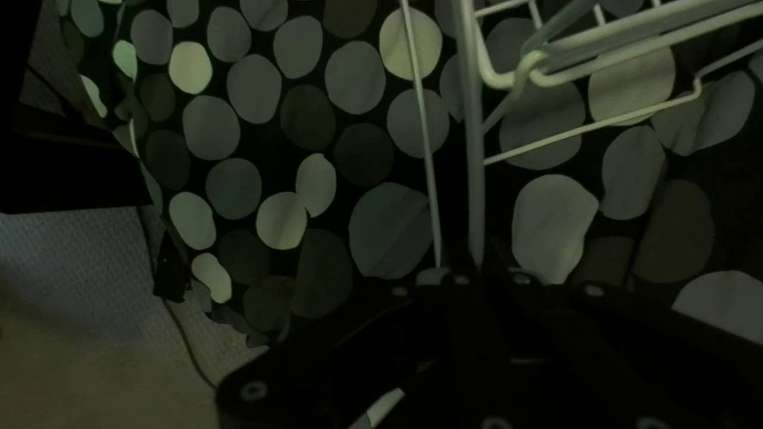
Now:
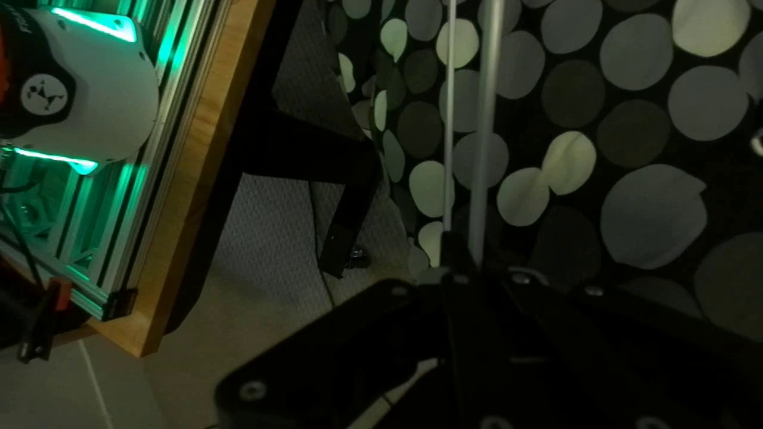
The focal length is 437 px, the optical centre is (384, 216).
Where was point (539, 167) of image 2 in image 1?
[292, 190]
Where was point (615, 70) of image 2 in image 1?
[338, 93]
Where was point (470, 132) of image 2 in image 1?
[222, 159]
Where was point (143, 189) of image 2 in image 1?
out of view
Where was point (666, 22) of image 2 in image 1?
[373, 48]
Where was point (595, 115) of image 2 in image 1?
[331, 138]
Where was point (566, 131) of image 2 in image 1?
[309, 155]
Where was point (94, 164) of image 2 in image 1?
out of view
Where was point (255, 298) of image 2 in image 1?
[88, 337]
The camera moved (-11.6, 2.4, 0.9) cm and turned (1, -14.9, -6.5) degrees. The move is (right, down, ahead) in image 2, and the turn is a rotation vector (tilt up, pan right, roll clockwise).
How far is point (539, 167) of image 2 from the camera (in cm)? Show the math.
Match in image 1: (292, 190)
Lens distortion: small
With the camera's turn undone = (292, 190) rotated by (-1, 14.9, 6.5) degrees = (410, 194)
Disparity in x = 410 - 539 = -129 px
Pixels from centre = 410 - 384 = 26 px
Depth = (focal length · move right - pixels from centre · move ahead) / disparity = (437 · (-11.6) - 26 · 0.9) / (-129) = (-5069.2 - 23.4) / (-129) = -5092.6 / (-129) = 39.5 cm
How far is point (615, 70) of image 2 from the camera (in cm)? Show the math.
Match in image 1: (338, 93)
Lens distortion: small
With the camera's turn undone = (338, 93) rotated by (-1, 14.9, 6.5) degrees = (466, 102)
Disparity in x = 466 - 615 = -149 px
Pixels from centre = 466 - 384 = 82 px
Depth = (focal length · move right - pixels from centre · move ahead) / disparity = (437 · (-11.6) - 82 · 0.9) / (-149) = (-5069.2 - 73.8) / (-149) = -5143 / (-149) = 34.5 cm
